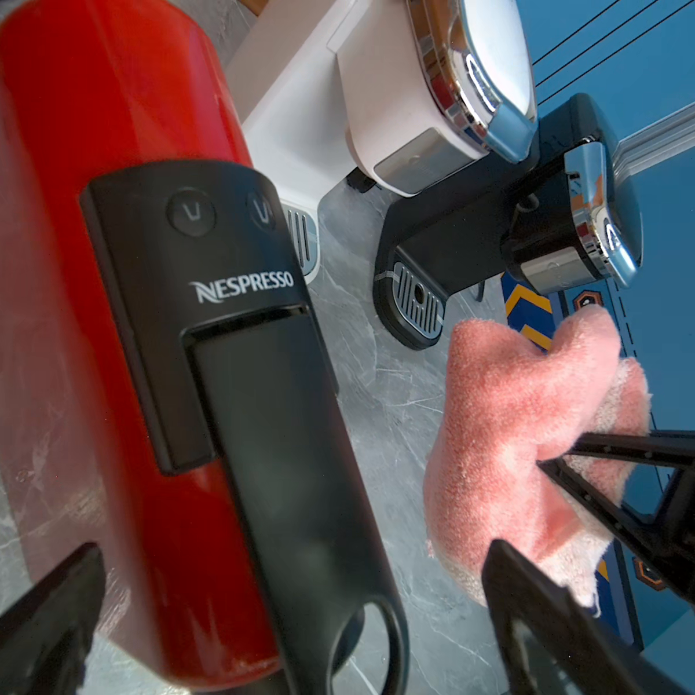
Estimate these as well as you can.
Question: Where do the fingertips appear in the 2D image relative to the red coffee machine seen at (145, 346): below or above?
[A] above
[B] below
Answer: B

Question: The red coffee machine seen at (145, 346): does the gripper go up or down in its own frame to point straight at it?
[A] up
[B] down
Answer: A

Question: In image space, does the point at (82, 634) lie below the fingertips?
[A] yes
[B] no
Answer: A

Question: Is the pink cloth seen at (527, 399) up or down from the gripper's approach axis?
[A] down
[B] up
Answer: A

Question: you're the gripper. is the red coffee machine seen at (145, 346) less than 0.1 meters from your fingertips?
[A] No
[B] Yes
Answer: B

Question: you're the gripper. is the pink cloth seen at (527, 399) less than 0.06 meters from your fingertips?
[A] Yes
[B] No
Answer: B

